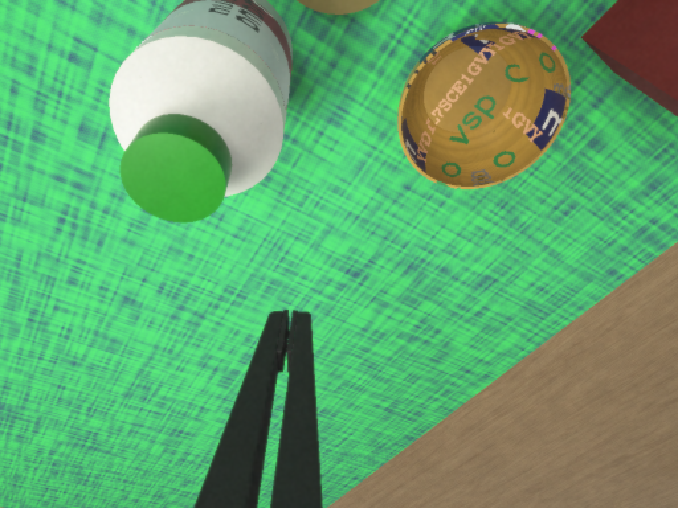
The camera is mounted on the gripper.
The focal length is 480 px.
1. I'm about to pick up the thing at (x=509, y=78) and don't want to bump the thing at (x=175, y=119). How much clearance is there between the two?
about 5.1 cm
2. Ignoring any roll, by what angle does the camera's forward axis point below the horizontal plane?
about 51 degrees
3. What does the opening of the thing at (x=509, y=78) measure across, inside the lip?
about 7.8 cm
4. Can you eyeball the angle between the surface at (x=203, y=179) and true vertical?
about 90 degrees
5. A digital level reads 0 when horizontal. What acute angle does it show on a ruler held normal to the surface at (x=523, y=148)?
about 19 degrees
